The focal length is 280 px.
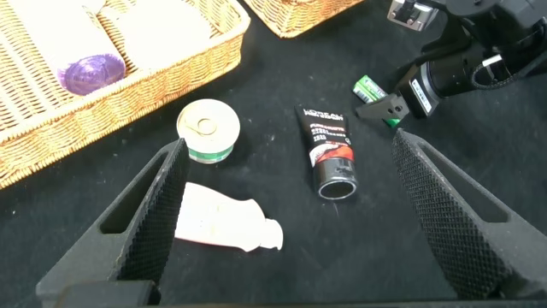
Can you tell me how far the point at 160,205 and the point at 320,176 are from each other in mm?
232

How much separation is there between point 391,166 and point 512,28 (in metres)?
0.19

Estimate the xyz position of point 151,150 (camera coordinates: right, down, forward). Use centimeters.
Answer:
(-12.9, -0.3, 30.6)

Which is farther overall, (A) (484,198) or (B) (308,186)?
(B) (308,186)

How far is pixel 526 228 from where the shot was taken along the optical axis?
3.01 inches

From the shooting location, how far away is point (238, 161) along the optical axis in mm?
323

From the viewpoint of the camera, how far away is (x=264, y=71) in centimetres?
38.8

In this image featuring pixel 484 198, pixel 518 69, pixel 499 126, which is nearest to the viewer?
pixel 484 198

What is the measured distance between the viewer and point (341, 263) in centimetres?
29.6

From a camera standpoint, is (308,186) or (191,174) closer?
(191,174)

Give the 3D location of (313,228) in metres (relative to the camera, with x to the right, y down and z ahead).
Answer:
(0.050, 0.084, 0.307)

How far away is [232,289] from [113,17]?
0.36 metres

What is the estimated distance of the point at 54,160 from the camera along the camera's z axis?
277 mm

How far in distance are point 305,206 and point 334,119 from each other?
12.3cm

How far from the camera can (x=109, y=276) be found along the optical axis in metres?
0.06

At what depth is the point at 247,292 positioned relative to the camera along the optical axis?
26.5 cm

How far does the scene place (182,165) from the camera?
114mm

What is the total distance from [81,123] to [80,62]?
2.43 inches

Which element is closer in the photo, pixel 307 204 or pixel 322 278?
pixel 322 278

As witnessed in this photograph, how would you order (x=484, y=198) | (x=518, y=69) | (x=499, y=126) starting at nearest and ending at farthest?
1. (x=484, y=198)
2. (x=518, y=69)
3. (x=499, y=126)

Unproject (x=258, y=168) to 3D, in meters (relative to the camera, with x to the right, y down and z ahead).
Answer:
(-0.011, 0.019, 0.324)

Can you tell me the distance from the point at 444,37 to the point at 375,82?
135mm

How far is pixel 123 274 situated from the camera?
66 mm
